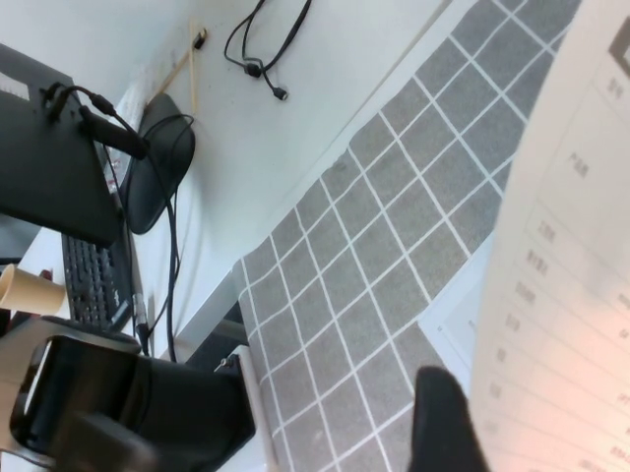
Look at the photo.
closer to viewer the monitor at (49, 156) vs the keyboard at (94, 285) - The monitor.
the point at (438, 88) observed depth - 47 cm.
farthest of the point at (450, 334) and the point at (452, 441) - The point at (450, 334).
the point at (69, 200) z distance from camera - 65 cm.
depth to the point at (483, 52) - 44 cm.
